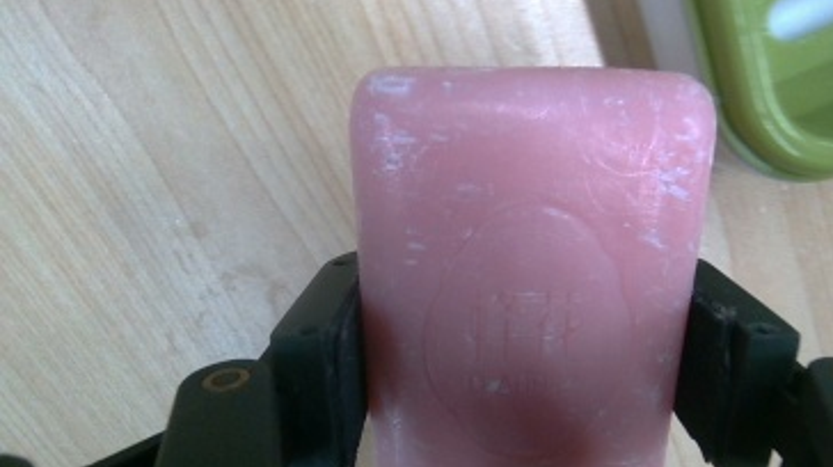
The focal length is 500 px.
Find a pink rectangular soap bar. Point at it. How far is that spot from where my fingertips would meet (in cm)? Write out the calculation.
Where the fingertips would meet: at (523, 298), depth ≈ 11.2 cm
Pink rectangular soap bar: at (529, 280), depth ≈ 6.2 cm
Ahead = object depth - fingertip depth = 6.2 - 11.2 = -5.0 cm
Right of the fingertips ≈ -0.3 cm
Down from the fingertips ≈ -0.5 cm
Total distance = sqrt(ahead^2 + right^2 + down^2) = sqrt((-5.0)^2 + (-0.3)^2 + (-0.5)^2) = 5.0 cm
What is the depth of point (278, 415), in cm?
6.1
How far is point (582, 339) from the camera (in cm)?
6.5
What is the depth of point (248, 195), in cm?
12.0
